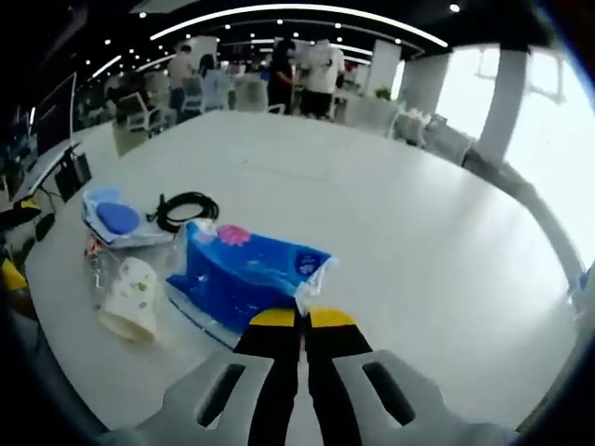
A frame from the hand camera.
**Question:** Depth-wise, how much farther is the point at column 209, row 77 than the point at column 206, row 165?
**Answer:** The point at column 209, row 77 is farther by 149.8cm.

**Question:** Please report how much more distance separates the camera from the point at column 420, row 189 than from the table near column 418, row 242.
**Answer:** Something like 16.6cm.

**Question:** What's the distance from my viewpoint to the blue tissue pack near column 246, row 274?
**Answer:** Somewhere near 11.6cm.

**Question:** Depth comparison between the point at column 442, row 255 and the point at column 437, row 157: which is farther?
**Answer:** The point at column 437, row 157 lies farther out.

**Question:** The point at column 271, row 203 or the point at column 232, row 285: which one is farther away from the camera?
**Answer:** My answer is the point at column 271, row 203.

